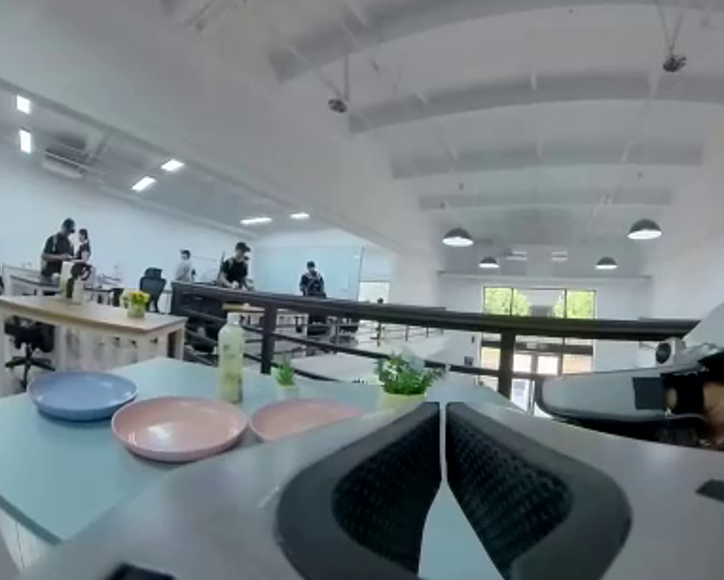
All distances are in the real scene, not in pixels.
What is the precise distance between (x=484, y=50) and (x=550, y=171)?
2.613 meters

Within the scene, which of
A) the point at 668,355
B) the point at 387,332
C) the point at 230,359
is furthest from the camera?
the point at 387,332

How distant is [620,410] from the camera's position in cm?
10.7

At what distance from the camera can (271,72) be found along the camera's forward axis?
2985 mm

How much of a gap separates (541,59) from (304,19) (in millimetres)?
2547

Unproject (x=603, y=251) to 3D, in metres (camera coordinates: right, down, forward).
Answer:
(5.401, -0.815, 4.941)

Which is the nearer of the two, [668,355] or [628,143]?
[668,355]

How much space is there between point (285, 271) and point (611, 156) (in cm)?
661.7

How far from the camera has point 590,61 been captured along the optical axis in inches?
73.73

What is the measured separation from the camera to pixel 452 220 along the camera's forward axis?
247.28 inches

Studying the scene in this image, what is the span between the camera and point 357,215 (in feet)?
15.855

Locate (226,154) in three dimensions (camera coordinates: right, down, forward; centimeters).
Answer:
(-151.3, -140.6, 288.8)

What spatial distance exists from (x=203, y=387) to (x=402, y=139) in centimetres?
463.1

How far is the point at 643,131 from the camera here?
7.726 ft

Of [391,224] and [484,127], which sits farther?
[391,224]

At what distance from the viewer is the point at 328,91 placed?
10.788 feet

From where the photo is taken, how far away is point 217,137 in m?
2.741
